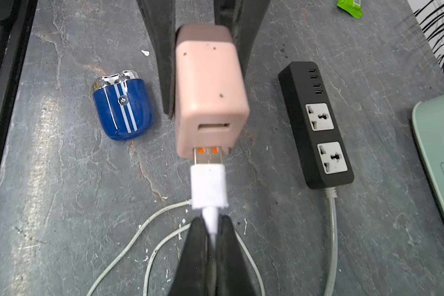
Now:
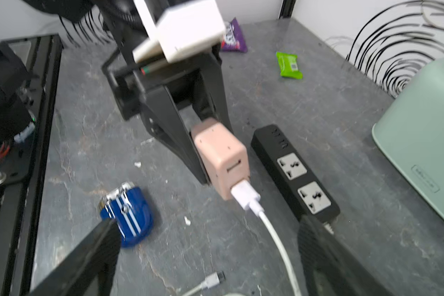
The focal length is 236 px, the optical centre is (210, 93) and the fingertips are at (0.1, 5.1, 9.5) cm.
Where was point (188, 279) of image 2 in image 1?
[177, 191]
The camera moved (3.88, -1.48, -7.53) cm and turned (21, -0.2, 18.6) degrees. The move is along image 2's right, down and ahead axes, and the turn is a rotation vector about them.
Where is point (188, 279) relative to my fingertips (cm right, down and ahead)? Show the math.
Match in image 1: (177, 191)
Lens distortion: small, but non-square pixels can throw off triangulation
Depth by eye ≈ 28.2 cm
Right of the camera ≈ -2.6 cm
Down from the camera ≈ 20.8 cm
Offset = (right, down, depth) − fingertips = (-2.6, 20.8, 28.2) − (0.1, 5.1, 9.5) = (-2.7, 15.7, 18.7) cm
Between the fingers? no
